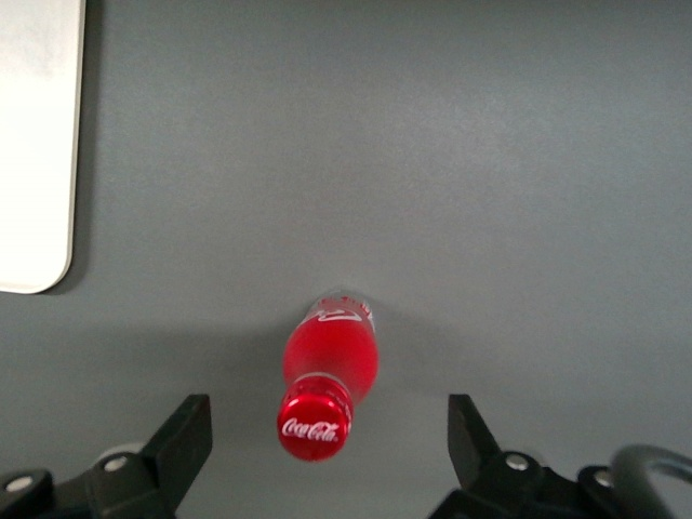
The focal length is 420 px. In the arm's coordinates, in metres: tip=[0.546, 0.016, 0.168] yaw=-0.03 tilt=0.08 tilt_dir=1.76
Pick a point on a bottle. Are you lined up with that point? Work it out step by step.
Bottle: pixel (342, 367)
Spot straight below the gripper: (325, 398)
Error right in the picture ≈ 0.005 m
Error up in the picture ≈ 0.002 m
Picture right, in the arm's axes = (cos(yaw), sin(yaw)) = (cos(-0.03), sin(-0.03)) = (1.000, -0.030)
Picture up, in the arm's axes = (-sin(yaw), cos(yaw)) = (0.030, 1.000)
Move = error right · picture right + error up · picture up = 0.005 · (1.000, -0.030) + 0.002 · (0.030, 1.000) = (0.005, 0.002) m
Target = tip + move = (0.546, 0.016) + (0.005, 0.002) = (0.551, 0.018) m
Length of the move = √(0.005² + 0.002²) = 0.005 m
Lined up (within 0.02 m)? 0.005 < 0.02, so yes
